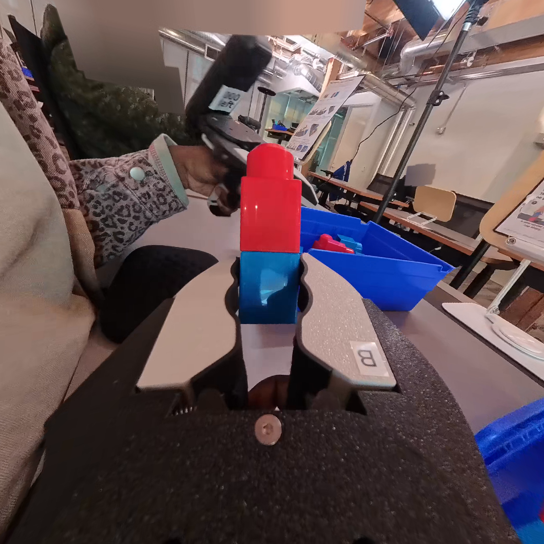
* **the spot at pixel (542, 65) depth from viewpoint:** 321.3 centimeters.
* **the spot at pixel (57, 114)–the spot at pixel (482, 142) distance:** 565.6 centimeters.
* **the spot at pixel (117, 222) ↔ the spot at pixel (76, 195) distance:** 4.4 centimeters.
